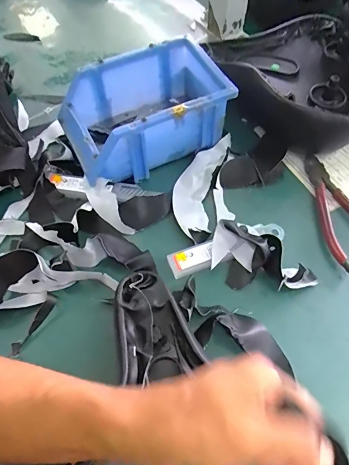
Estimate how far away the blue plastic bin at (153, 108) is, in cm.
41.4
